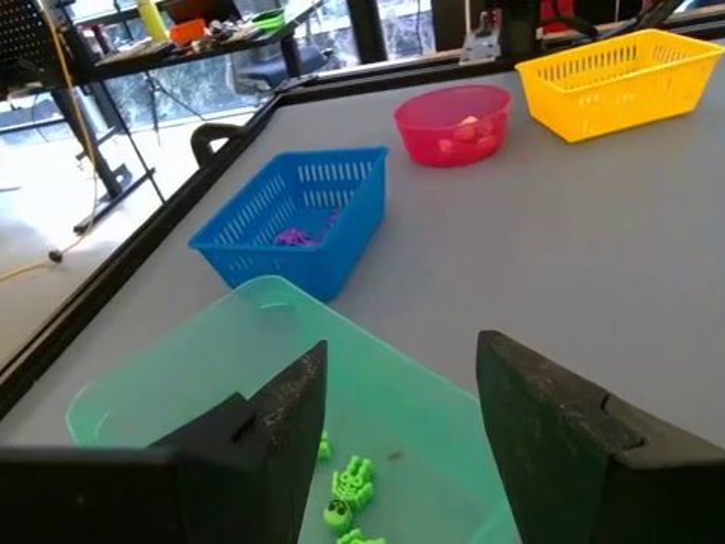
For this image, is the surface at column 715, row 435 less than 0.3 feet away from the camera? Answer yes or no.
no
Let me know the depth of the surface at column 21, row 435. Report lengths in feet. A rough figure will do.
1 foot
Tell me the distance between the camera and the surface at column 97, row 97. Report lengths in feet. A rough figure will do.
10 feet
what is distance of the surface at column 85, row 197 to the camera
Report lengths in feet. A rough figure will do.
10 feet
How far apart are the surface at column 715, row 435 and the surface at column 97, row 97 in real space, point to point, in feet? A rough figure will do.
12 feet
